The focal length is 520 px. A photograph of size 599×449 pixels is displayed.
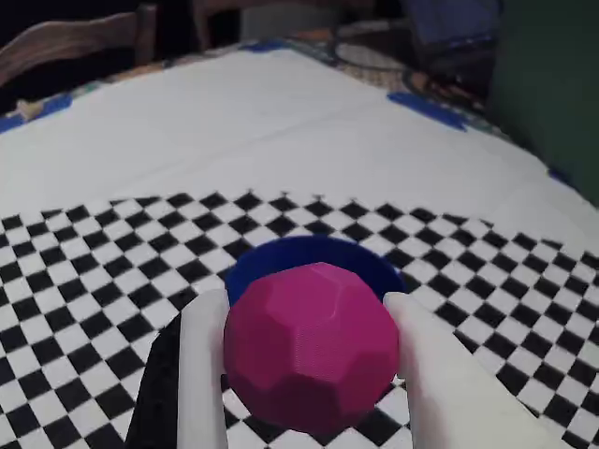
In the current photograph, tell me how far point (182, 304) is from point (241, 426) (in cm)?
9.7

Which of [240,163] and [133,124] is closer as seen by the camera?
[240,163]

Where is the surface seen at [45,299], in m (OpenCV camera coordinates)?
(-0.196, 0.053, 0.289)

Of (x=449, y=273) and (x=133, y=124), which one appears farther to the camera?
(x=133, y=124)

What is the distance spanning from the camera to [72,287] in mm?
305

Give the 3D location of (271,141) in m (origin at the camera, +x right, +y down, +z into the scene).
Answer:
(-0.063, -0.077, 0.496)

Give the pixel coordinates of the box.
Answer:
[305,257]

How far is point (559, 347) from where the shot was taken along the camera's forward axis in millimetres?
306

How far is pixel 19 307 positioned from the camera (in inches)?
10.92

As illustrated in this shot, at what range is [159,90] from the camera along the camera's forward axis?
589 millimetres

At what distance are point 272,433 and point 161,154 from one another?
308 mm

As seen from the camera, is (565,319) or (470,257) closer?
(565,319)

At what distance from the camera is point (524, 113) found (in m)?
0.55

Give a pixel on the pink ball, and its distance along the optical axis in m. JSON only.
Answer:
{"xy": [313, 349], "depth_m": 0.089}

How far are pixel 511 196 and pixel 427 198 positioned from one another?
3.50 inches

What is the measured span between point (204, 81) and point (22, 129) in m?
0.25

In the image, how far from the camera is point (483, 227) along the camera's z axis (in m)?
0.41

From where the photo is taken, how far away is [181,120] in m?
0.52

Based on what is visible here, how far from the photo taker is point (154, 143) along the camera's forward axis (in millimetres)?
476
